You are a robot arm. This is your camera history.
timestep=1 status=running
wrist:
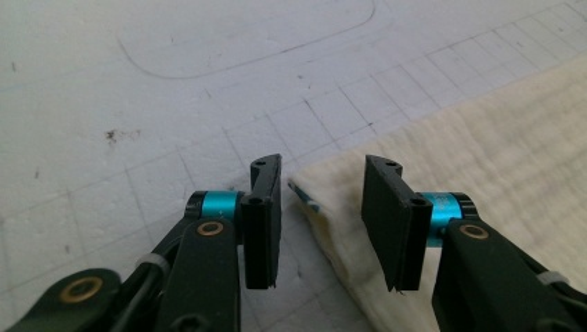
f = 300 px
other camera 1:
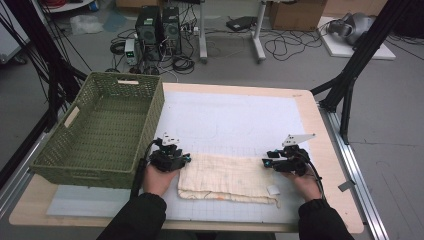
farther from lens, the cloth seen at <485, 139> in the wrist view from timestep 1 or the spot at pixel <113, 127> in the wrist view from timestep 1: The cloth seen at <485, 139> in the wrist view from timestep 1.
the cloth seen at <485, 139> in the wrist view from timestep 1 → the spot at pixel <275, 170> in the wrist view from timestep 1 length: 11.0 cm.
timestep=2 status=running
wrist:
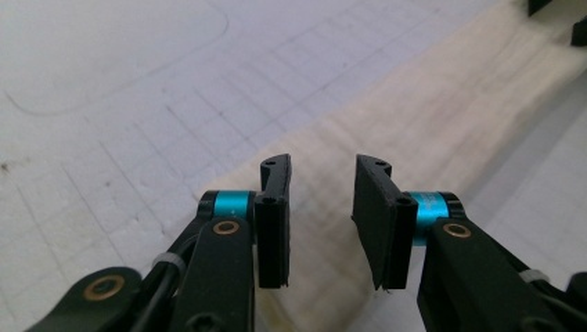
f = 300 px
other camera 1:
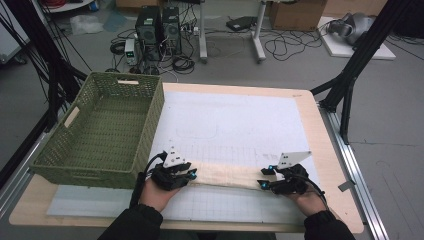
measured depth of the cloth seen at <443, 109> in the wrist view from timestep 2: 17.8 cm.
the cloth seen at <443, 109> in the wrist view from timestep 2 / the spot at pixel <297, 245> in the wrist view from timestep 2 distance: 12.5 cm.
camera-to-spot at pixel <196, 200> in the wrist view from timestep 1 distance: 7.9 cm.
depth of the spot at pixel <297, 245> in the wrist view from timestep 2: 11.5 cm.
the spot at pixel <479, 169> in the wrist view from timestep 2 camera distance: 15.8 cm.
